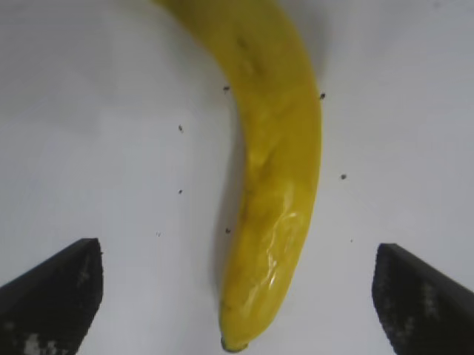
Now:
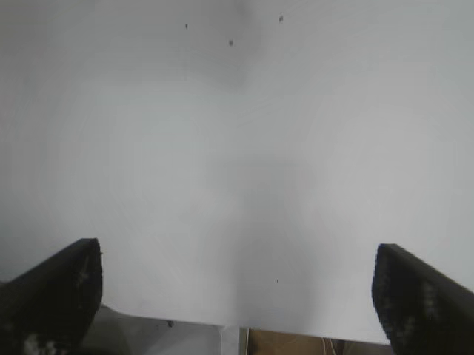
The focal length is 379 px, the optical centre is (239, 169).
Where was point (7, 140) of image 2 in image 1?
out of view
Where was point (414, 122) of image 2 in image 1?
out of view
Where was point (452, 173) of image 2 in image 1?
out of view
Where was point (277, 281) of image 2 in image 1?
out of view
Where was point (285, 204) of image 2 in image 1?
out of view
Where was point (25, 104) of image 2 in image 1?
out of view
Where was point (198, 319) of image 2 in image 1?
out of view
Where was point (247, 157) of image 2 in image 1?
out of view
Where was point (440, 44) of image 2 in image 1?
out of view
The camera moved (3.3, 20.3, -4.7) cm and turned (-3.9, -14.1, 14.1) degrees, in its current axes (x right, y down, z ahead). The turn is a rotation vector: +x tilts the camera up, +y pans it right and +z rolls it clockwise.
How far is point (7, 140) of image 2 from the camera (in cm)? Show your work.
Same point in image 1: out of view, so can't triangulate
Estimated depth ~ 29.3 cm
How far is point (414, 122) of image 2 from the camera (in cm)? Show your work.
Same point in image 1: out of view, so can't triangulate
Estimated depth ~ 26.2 cm
